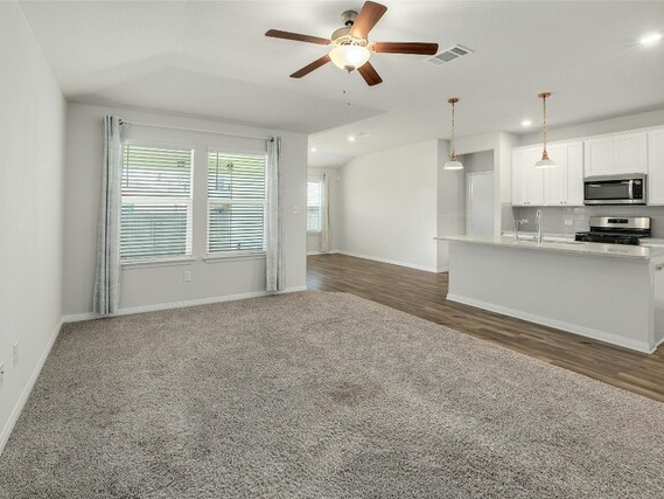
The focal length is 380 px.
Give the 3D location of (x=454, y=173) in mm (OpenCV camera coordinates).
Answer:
(2609, -1614, 8019)

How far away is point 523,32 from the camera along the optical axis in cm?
304

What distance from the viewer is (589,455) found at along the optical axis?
77.4 inches

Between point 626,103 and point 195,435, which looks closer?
point 195,435

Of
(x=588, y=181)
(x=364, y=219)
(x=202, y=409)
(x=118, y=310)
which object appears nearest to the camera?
(x=202, y=409)

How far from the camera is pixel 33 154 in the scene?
8.91ft

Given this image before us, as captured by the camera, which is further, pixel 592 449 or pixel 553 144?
pixel 553 144

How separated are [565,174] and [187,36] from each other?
5915mm

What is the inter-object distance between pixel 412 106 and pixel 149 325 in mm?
4354

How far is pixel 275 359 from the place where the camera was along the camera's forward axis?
129 inches

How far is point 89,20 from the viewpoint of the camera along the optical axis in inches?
101

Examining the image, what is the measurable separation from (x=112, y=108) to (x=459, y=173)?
21.2 ft

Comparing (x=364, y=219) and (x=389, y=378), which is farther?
(x=364, y=219)

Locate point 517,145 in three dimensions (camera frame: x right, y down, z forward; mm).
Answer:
(3487, -1951, 7076)

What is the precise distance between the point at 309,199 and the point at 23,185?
336 inches

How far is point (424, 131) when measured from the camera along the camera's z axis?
22.7 ft

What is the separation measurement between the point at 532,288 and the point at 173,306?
15.0 ft

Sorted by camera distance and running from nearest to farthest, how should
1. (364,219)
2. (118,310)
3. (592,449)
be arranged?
(592,449), (118,310), (364,219)

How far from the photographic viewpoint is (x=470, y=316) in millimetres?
4688

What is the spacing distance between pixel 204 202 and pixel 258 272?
4.32ft

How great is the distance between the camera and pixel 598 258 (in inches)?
149

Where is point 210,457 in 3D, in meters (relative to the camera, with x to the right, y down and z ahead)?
(-0.63, 1.07, 1.95)

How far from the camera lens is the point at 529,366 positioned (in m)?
3.12
